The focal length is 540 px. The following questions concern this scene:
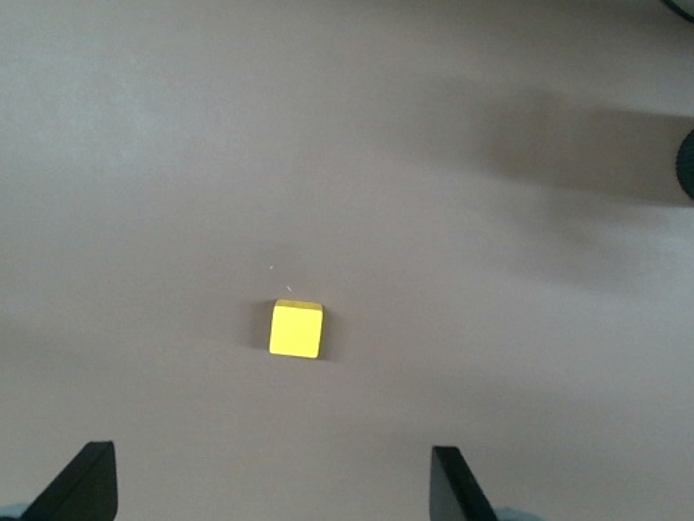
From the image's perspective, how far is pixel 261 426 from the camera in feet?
1.94

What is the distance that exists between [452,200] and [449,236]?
3.9 centimetres

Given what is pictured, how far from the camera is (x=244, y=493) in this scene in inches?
23.44

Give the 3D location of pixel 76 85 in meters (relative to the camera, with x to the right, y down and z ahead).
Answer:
(-0.288, -0.187, 0.552)

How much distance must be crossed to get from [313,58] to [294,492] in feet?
1.56

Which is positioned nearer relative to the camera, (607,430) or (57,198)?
(57,198)

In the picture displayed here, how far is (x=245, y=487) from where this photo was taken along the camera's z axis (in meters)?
0.59

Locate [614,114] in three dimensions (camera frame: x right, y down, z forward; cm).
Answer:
(28.4, -15.6, 58.8)

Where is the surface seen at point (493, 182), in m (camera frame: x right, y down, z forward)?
(0.156, -0.084, 0.586)

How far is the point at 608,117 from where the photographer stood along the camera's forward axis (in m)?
0.59

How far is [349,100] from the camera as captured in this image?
1.872 ft

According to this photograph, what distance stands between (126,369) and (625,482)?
22.61 inches

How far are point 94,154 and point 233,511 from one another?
42.5 cm

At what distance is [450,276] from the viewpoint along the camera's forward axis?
0.59m

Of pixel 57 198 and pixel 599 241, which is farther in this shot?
pixel 599 241

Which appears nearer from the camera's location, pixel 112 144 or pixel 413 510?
pixel 112 144

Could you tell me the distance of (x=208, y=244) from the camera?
573 millimetres

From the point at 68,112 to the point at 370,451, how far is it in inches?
19.46

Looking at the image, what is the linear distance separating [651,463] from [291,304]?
44.4cm

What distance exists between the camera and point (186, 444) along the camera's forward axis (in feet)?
1.93

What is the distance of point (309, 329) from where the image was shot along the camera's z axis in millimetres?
532
